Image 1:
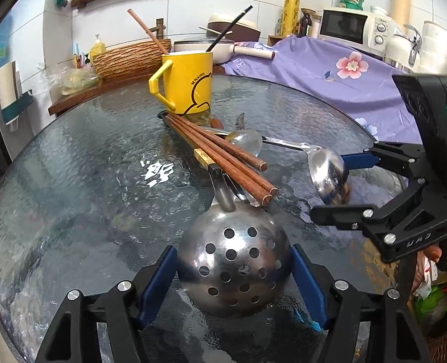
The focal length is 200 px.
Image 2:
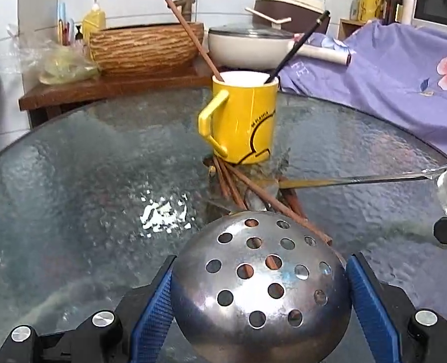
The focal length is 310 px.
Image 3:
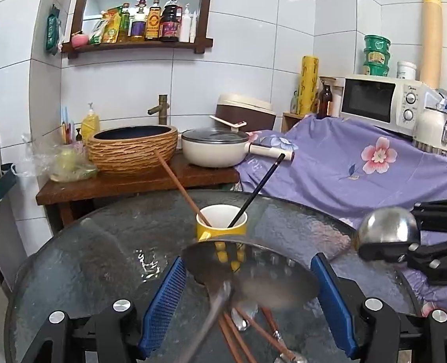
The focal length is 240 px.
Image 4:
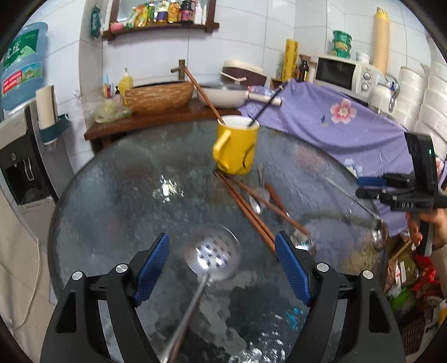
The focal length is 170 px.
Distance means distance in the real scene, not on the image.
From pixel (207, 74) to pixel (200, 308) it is 128 cm.
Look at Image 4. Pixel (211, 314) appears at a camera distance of 15 cm.
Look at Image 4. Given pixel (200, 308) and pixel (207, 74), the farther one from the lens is pixel (207, 74).
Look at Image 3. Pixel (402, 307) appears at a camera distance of 29 cm.
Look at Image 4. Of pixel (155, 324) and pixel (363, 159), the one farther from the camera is pixel (363, 159).
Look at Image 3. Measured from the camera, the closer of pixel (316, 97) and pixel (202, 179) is pixel (202, 179).
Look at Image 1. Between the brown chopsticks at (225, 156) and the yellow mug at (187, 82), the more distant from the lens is the yellow mug.
